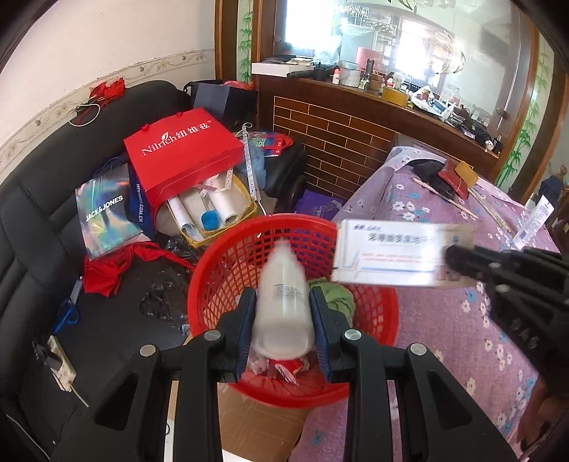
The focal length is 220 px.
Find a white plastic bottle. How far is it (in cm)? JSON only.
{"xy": [283, 331], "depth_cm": 9.4}
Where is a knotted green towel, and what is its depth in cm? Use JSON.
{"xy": [338, 297], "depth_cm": 25.1}
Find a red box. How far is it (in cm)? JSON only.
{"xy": [174, 153], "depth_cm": 59.2}
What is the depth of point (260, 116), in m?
1.03
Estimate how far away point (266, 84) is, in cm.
86.9
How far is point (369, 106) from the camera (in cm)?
70.2
